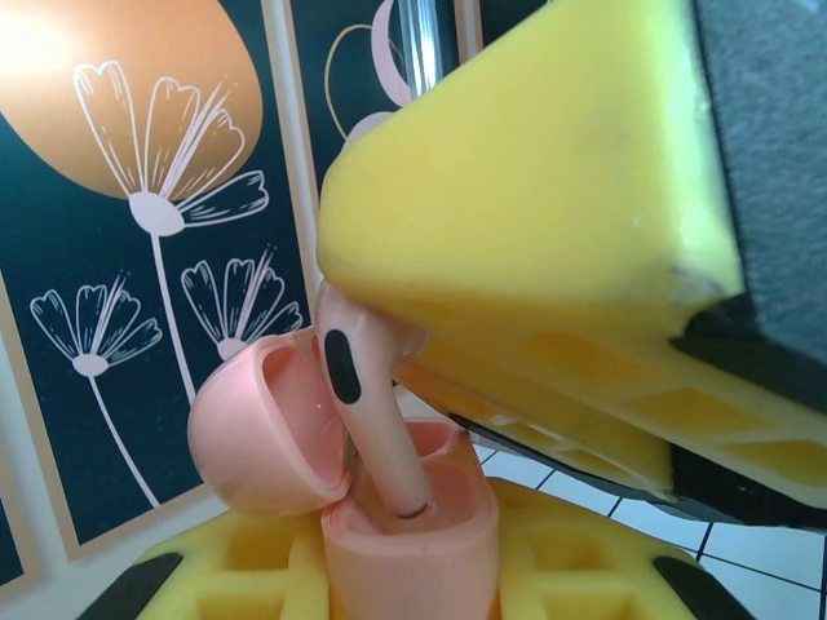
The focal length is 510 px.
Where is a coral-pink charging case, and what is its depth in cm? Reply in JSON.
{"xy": [265, 425], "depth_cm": 5.9}
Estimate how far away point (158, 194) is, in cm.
51.9
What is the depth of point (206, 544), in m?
0.066
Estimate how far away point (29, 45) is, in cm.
43.3
